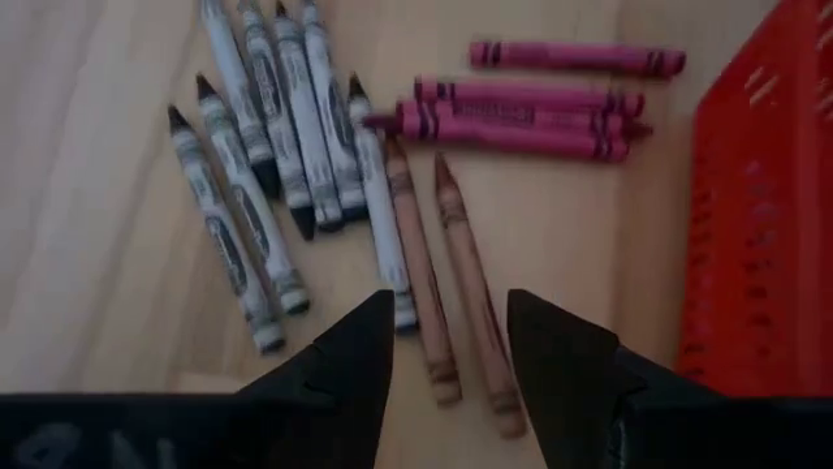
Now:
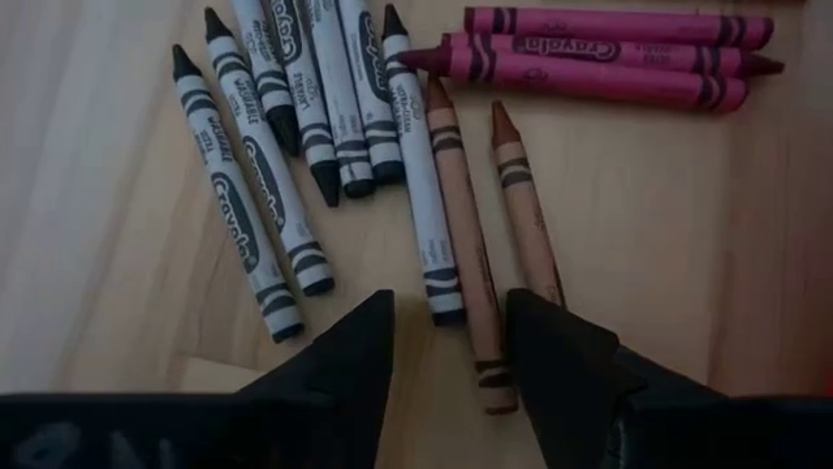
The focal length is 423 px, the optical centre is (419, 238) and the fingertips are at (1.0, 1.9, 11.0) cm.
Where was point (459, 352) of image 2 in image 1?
[416, 356]
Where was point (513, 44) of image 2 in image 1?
[453, 110]
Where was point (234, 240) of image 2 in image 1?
[226, 270]
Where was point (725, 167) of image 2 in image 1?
[616, 205]
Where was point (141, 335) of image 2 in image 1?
[141, 353]
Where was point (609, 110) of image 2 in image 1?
[528, 160]
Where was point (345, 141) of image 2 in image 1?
[318, 187]
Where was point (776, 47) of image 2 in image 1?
[647, 115]
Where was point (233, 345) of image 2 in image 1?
[222, 361]
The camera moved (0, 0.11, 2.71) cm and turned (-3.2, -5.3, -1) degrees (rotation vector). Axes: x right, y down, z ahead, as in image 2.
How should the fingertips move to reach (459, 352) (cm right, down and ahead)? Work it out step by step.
In image 1: (416, 356)
Lens distortion: small
With the camera's turn undone = (416, 356) rotated by (3.2, 5.3, 1) degrees = (453, 332)
Parallax in y = 332 − 352 = -20 px
Pixels from centre = 332 − 238 = 94 px
Depth = (focal length × move down − pixels from centre × move ahead) ÷ parallax = (423 × 0.11 − 94 × 2.71) ÷ (-20) = (46.53 − 254.74) ÷ (-20) = -208.21 ÷ (-20) = 10.4 cm
Right of the camera = (x − centre x) × depth ÷ focal length = (459 − 419) × 10.4 ÷ 423 = 1.0 cm
Down from the camera = (y − centre y) × depth ÷ focal length = (352 − 238) × 10.4 ÷ 423 = 2.8 cm
Offset = (right, down, depth) − fingertips = (1.0, 2.8, 10.4) − (1.0, 1.9, 11.0) = (0.0, 0.9, -0.6) cm
If I closed now, would that point be between the fingertips? yes
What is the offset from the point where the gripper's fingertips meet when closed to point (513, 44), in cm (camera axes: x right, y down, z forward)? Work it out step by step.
In image 1: (453, 110)
Lens distortion: small
With the camera's turn undone = (453, 110) rotated by (3.2, 5.3, 1) degrees = (496, 83)
Parallax in y = 83 − 44 = 39 px
Pixels from centre = 83 − 238 = -155 px
Depth = (focal length × move down − pixels from centre × move ahead) ÷ parallax = (423 × 0.11 − (-155) × 2.71) ÷ 39 = (46.53 − (-420.05)) ÷ 39 = 466.58 ÷ 39 = 12.0 cm
Right of the camera = (x − centre x) × depth ÷ focal length = (513 − 419) × 12.0 ÷ 423 = 2.7 cm
Down from the camera = (y − centre y) × depth ÷ focal length = (44 − 238) × 12.0 ÷ 423 = -5.5 cm
Offset = (right, down, depth) − fingertips = (2.7, -5.5, 12.0) − (1.0, 1.9, 11.0) = (1.7, -7.4, 1.0) cm
If I closed now, would that point be between the fingertips? no
